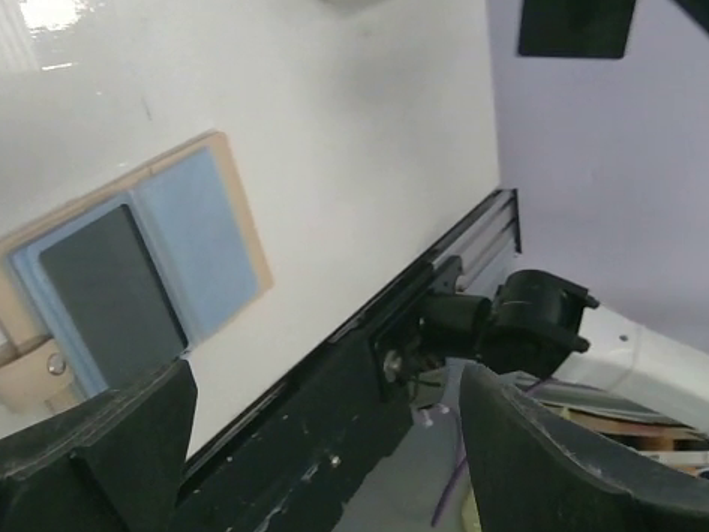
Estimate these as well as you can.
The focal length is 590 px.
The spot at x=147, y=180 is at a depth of 30 centimetres.
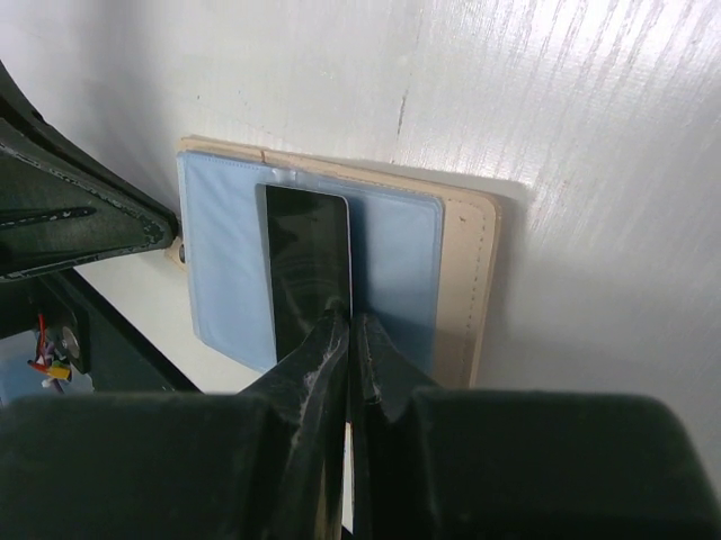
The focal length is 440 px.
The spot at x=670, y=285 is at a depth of 10 centimetres.
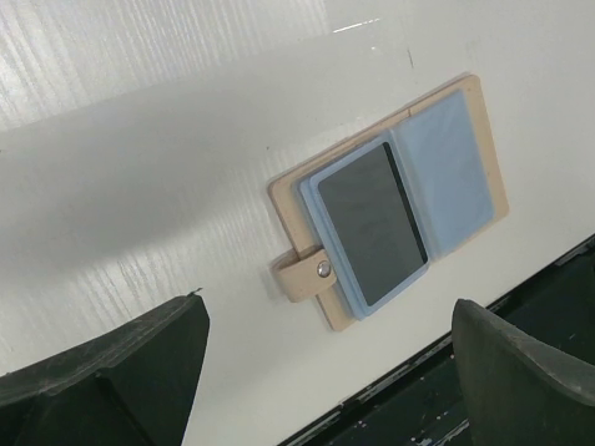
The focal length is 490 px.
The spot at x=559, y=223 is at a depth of 38 centimetres.
